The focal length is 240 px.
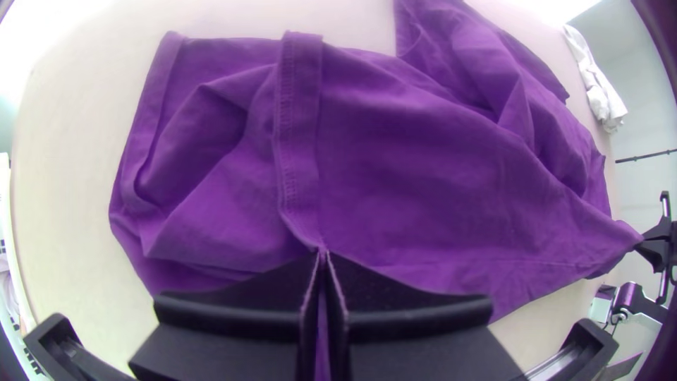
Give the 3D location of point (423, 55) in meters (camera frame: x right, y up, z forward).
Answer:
(0.085, 0.117, 0.166)

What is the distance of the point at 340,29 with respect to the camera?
0.164m

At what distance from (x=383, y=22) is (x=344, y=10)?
0.035m

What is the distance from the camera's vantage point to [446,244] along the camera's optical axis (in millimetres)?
152

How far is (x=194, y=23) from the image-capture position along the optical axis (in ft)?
0.489

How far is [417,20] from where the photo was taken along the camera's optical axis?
165 millimetres

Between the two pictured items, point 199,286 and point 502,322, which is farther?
point 502,322

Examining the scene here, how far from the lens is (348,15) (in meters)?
0.166

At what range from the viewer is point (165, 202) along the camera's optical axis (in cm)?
13.2

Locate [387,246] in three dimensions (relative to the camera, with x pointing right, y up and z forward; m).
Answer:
(0.041, -0.032, 0.146)

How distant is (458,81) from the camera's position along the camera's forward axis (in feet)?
0.528

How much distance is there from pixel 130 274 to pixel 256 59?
0.180 m

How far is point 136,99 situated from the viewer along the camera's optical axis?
140 mm

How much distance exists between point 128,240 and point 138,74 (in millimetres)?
135

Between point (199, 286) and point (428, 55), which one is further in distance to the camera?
point (428, 55)

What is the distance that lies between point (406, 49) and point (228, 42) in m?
0.140

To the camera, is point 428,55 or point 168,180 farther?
point 428,55

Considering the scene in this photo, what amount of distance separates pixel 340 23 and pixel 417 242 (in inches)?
7.07

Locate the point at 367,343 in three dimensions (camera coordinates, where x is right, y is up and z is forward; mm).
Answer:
(8, -27, 38)

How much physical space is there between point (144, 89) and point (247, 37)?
89 mm

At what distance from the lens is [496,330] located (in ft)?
0.550
